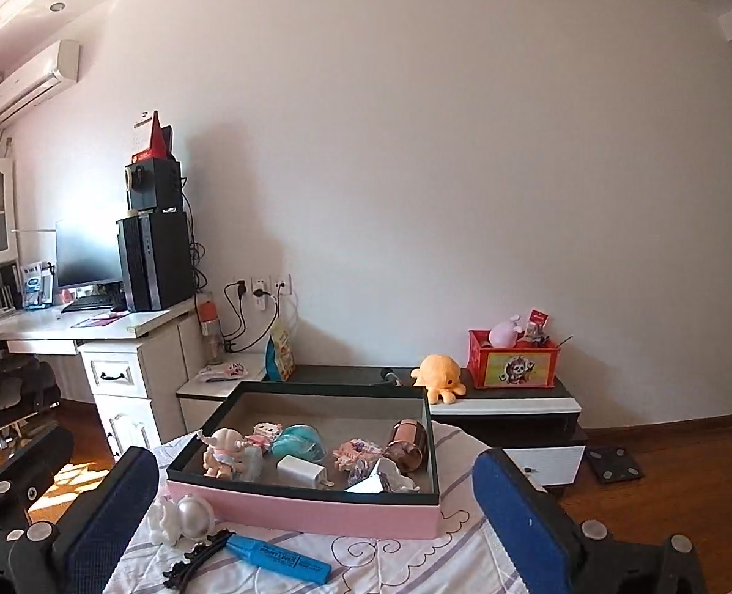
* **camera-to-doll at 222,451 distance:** 0.36 m.
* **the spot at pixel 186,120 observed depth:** 1.44 m.
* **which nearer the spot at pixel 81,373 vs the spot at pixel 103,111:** The spot at pixel 103,111.
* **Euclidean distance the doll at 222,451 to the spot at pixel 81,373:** 2.10 m.
